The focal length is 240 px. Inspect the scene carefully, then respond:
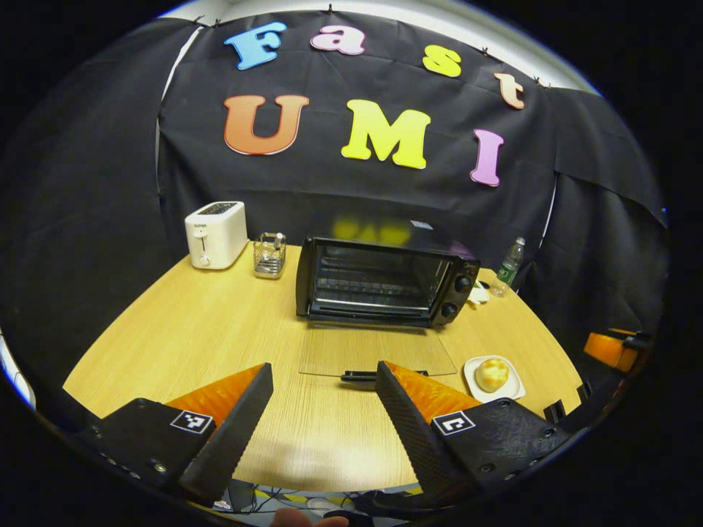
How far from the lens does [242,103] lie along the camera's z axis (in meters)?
0.57

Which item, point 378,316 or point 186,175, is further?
point 186,175

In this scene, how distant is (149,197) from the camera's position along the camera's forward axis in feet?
1.82

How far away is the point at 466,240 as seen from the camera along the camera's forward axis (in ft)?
3.02

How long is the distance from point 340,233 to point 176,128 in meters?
0.78

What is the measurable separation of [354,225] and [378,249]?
11.2 centimetres

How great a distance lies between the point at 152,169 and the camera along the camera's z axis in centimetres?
52.6

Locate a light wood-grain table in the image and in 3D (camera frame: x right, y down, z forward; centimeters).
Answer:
[193,343], at (-26.2, 15.3, 30.5)

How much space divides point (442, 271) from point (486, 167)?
28.50 inches

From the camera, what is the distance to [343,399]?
0.28m

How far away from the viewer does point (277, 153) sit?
0.69m

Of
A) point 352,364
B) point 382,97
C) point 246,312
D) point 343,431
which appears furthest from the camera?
point 382,97

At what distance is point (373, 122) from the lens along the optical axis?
2.361 feet

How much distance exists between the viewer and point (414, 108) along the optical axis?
0.70m

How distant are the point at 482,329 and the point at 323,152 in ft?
2.55

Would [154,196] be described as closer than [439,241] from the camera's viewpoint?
No

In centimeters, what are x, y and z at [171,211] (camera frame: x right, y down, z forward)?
(-65.8, -22.5, 65.8)

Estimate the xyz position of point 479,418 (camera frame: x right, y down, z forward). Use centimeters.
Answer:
(5.3, 6.9, 6.2)
